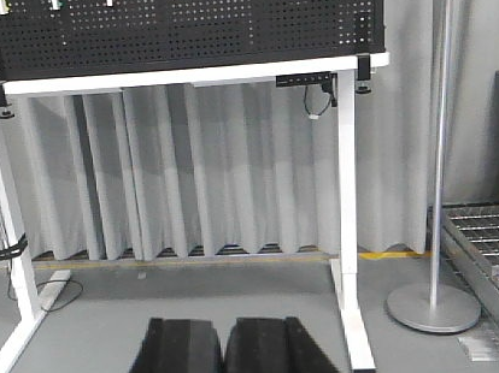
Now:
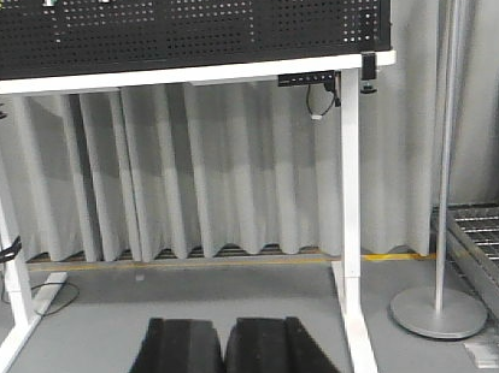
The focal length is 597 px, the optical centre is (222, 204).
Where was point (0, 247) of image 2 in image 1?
[7, 244]
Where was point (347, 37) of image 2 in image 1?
[343, 40]
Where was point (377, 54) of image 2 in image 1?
[372, 56]
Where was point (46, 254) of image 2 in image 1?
[50, 253]
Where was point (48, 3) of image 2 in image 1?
[55, 6]
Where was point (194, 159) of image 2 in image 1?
[195, 159]
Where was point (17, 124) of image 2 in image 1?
[22, 124]
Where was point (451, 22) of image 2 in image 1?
[444, 25]
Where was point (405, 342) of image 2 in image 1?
[401, 336]
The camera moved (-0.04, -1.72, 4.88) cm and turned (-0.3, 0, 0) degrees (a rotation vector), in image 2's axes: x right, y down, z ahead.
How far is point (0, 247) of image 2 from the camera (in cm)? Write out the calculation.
In image 1: (7, 244)
Lens distortion: small
Without the rotation = (7, 244) rotated by (0.3, 0, 0) degrees = (7, 241)
Shift in x = 7 - 0 = 7 px, too small to triangulate
Estimated depth ≈ 181.6 cm
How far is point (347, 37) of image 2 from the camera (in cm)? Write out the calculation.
In image 1: (343, 40)
Lens distortion: small
Without the rotation = (343, 40) rotated by (0.3, 0, 0) degrees = (343, 37)
Shift in x = 343 - 347 = -4 px, too small to triangulate
Estimated depth ≈ 133.8 cm
